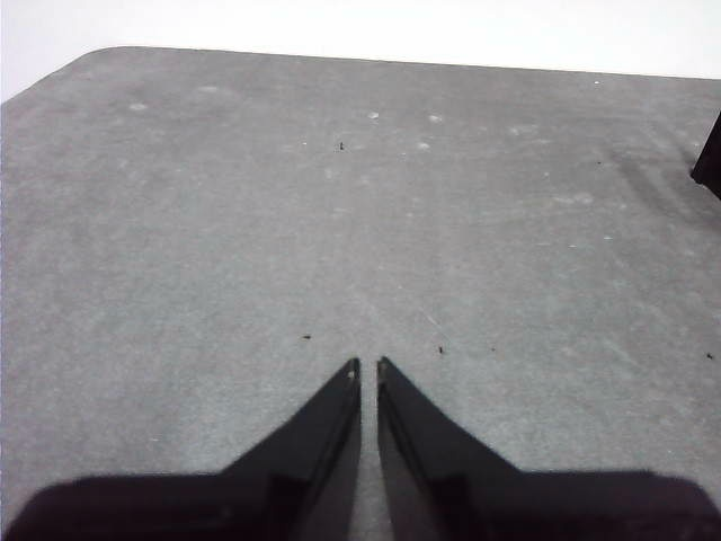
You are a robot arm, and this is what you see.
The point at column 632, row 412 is 0.0 cm above the table.
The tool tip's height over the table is 9.8 cm.
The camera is 20.1 cm above the table.
